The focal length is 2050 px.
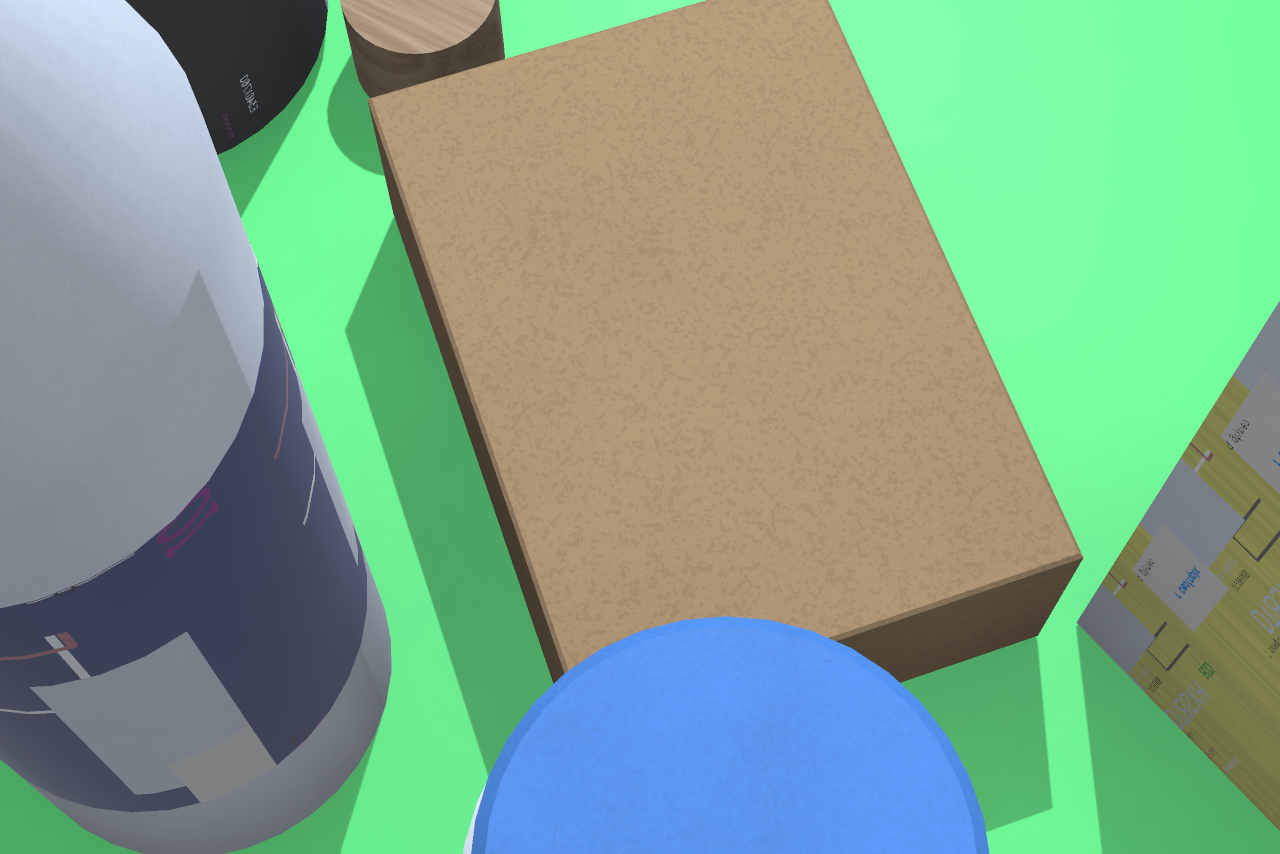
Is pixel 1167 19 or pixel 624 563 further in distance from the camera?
pixel 1167 19

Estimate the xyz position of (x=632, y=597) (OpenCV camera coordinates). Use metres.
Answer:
(-0.001, 0.030, 0.364)

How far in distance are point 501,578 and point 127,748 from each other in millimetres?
111

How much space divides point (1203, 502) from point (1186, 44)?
168mm

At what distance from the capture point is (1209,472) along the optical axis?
327 mm

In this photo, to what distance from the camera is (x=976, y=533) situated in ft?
1.209

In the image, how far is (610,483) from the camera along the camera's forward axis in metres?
0.372

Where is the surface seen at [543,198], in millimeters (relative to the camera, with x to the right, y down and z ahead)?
(-19, -44, 396)

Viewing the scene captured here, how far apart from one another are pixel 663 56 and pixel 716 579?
110mm

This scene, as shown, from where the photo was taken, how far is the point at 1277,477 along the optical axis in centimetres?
31.1

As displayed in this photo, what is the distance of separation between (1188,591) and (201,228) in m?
0.200

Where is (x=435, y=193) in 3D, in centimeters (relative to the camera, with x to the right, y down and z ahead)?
(-4.0, -4.5, 39.6)

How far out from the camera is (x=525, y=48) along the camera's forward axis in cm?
46.6

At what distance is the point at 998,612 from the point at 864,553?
0.108ft

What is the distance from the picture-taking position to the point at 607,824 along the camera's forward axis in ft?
0.869

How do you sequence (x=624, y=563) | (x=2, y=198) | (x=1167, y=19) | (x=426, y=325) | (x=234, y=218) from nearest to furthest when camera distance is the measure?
(x=2, y=198) < (x=234, y=218) < (x=624, y=563) < (x=426, y=325) < (x=1167, y=19)

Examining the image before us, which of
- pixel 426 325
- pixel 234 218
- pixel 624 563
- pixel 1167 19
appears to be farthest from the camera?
pixel 1167 19

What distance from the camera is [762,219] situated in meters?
0.394

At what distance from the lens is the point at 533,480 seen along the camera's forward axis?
37.3 centimetres

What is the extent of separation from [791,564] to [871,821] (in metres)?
0.105

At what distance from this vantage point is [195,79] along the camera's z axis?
0.422m

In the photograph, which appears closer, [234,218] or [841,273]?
[234,218]

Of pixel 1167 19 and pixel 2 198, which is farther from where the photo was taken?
pixel 1167 19
